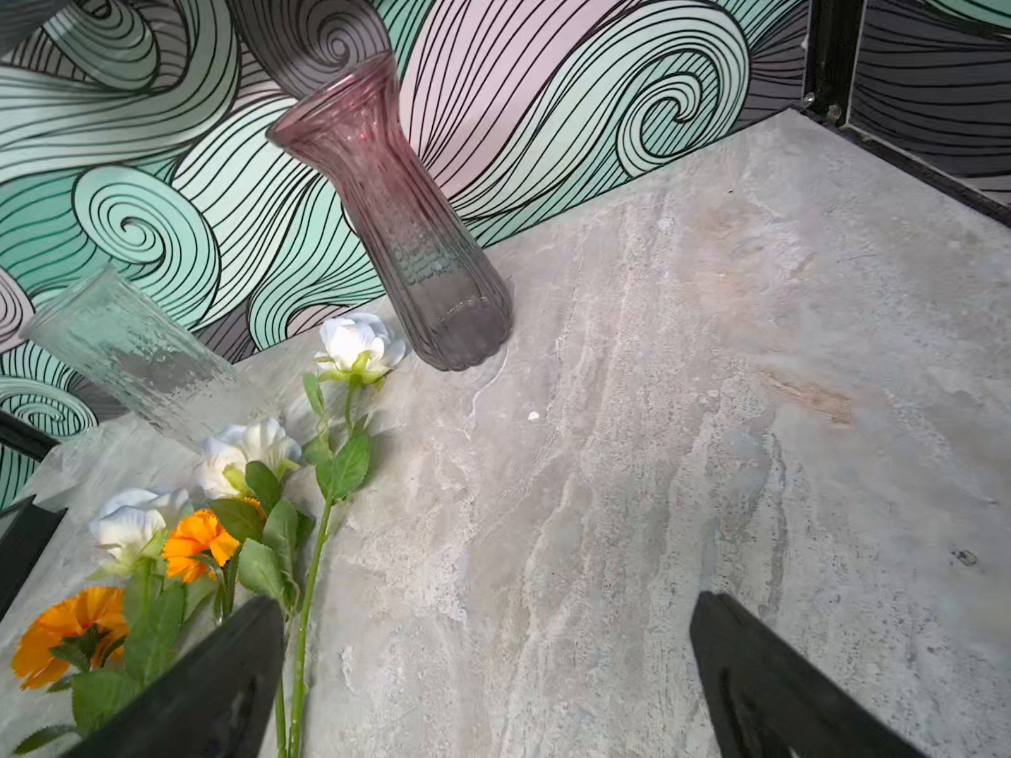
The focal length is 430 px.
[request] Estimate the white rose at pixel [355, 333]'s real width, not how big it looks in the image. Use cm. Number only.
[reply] 8.2
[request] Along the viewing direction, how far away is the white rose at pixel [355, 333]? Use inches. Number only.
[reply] 16.1
